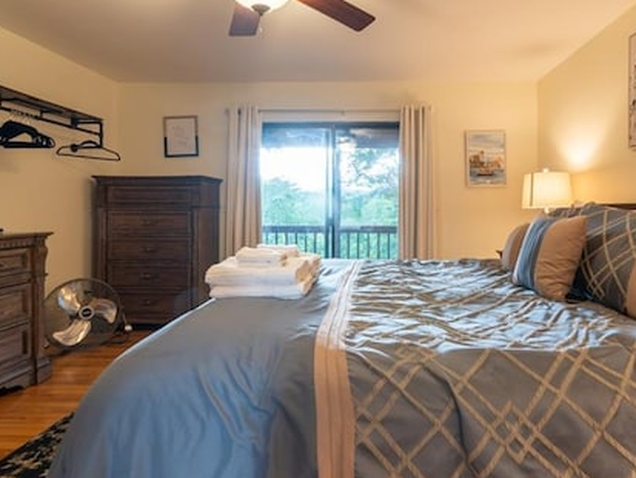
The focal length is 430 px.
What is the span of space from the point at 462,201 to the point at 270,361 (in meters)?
3.55

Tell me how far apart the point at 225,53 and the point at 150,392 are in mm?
3072

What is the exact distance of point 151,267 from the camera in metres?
3.70

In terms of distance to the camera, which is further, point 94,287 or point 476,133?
point 476,133

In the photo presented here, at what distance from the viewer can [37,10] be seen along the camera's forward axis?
2.74 meters

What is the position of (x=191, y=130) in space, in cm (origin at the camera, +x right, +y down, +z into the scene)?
(-121, -105, 426)

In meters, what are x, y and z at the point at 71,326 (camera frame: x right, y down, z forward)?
(-1.61, 0.57, 2.92)

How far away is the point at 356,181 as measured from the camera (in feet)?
14.0

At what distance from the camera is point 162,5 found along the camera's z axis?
2622mm

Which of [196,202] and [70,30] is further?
[196,202]

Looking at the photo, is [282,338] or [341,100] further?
[341,100]

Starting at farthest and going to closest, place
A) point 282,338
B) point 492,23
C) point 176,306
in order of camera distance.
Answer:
point 176,306 → point 492,23 → point 282,338

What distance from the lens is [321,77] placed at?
400 centimetres

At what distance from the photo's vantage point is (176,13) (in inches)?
107

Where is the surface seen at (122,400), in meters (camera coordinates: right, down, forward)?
(-0.39, 0.32, 0.89)

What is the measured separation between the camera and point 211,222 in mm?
4012

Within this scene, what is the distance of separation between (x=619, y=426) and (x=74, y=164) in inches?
161

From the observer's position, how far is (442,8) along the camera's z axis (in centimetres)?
260

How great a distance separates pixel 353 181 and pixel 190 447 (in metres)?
3.58

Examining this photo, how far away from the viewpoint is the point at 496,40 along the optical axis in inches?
121

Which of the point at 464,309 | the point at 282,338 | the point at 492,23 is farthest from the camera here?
the point at 492,23

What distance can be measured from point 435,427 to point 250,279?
0.87m

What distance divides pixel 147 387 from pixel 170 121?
3.82 metres
